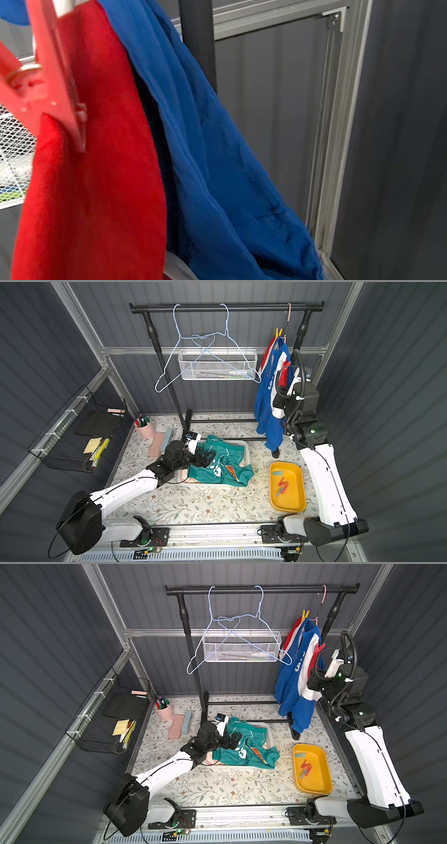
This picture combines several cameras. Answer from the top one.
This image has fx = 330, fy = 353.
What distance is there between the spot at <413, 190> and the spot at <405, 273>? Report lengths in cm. 12.5 centimeters
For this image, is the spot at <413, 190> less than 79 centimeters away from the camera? yes
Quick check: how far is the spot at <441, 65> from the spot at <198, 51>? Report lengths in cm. 29.6 centimeters
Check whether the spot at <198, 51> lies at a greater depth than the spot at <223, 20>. no
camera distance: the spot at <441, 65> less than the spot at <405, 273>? yes
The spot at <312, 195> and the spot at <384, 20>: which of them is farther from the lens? the spot at <312, 195>
